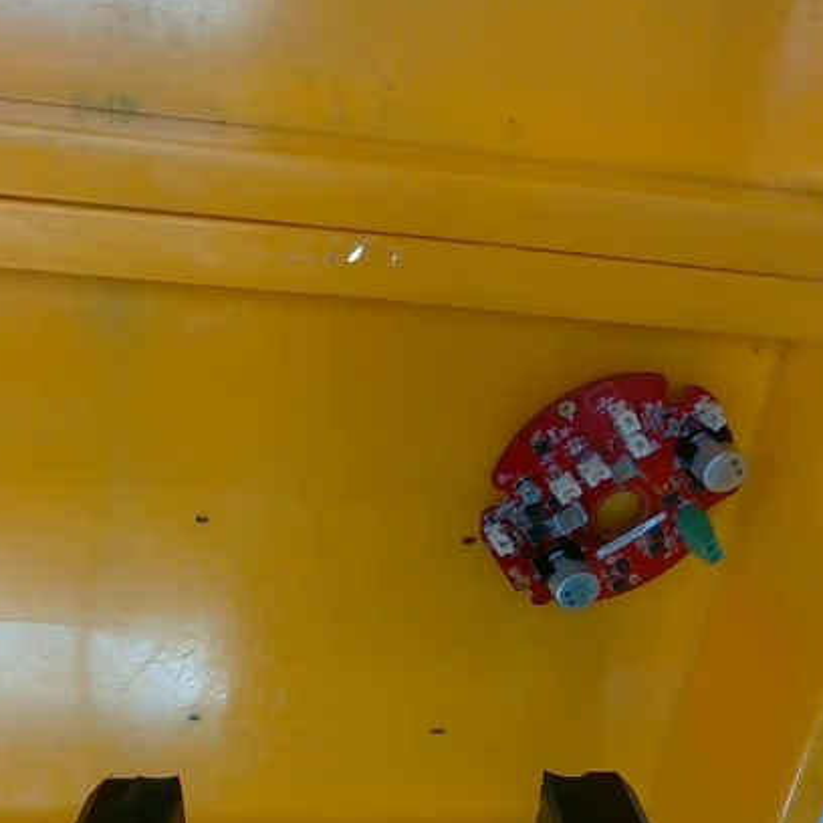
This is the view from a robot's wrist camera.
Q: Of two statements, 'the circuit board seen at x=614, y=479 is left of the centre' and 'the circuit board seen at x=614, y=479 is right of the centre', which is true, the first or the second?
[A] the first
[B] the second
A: B
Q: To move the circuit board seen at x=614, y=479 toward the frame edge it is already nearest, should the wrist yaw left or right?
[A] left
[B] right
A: A
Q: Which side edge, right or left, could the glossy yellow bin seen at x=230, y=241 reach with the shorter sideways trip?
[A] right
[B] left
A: B
